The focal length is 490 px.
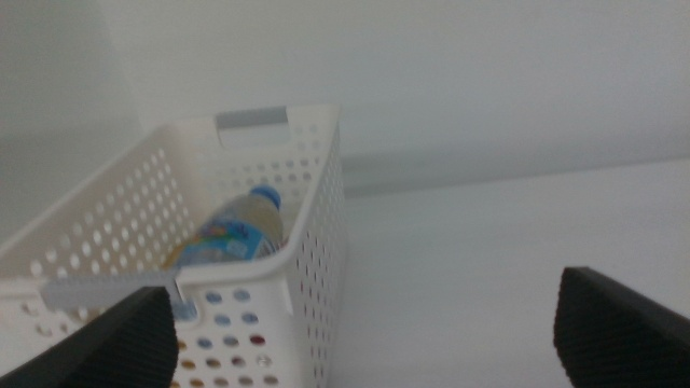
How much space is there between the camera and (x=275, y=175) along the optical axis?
49.1 cm

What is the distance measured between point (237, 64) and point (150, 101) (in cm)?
12.1

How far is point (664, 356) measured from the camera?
0.264 ft

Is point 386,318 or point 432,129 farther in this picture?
point 432,129

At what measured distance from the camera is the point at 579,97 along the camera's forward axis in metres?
0.573

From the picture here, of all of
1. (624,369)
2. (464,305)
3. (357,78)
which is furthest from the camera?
(357,78)

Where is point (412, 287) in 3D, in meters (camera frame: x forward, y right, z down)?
(0.434, 0.056, 0.081)

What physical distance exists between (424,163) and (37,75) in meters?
0.480

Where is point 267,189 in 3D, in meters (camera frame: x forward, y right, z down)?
(0.487, -0.082, -0.007)

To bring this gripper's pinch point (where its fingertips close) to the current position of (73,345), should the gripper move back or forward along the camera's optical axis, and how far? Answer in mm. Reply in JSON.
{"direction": "back", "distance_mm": 31}

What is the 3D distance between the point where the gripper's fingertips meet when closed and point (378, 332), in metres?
0.288

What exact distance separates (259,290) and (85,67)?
478mm

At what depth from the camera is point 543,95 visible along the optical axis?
57.5 cm

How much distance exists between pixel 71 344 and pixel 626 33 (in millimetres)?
603

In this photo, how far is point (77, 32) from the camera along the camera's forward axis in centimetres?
55.7

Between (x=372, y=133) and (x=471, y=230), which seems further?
(x=372, y=133)

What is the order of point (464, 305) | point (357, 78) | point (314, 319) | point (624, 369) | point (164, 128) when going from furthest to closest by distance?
point (357, 78), point (164, 128), point (464, 305), point (314, 319), point (624, 369)

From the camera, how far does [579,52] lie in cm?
54.7

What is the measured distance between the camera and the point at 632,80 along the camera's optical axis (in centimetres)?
55.8

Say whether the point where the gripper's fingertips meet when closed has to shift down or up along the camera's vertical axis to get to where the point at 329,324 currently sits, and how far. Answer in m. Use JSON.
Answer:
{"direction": "down", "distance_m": 0.068}

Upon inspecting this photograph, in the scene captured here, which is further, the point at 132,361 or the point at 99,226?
the point at 99,226

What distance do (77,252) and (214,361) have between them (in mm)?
133

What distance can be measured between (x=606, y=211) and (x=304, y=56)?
1.196ft

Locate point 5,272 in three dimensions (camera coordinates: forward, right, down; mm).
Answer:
(278, -195, 43)

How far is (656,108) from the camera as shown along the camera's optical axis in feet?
1.877

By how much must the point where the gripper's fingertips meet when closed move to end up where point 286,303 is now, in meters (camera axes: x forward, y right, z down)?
(0.124, -0.035, 0.025)

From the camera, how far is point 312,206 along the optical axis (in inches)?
11.62
